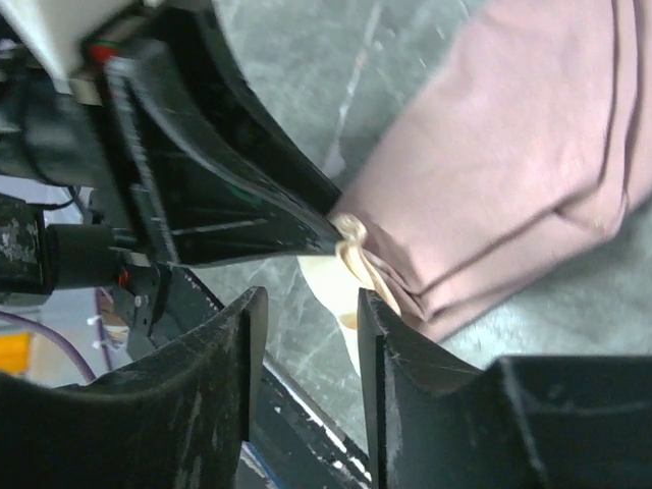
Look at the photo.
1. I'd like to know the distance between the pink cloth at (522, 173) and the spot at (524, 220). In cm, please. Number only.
1.8
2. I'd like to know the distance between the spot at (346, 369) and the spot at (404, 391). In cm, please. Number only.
18.3
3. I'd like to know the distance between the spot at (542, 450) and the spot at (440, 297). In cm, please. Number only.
15.8
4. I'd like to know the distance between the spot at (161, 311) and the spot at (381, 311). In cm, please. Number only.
32.0
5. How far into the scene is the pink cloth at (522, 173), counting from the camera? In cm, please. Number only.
16.4
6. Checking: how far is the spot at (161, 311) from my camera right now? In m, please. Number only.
0.391
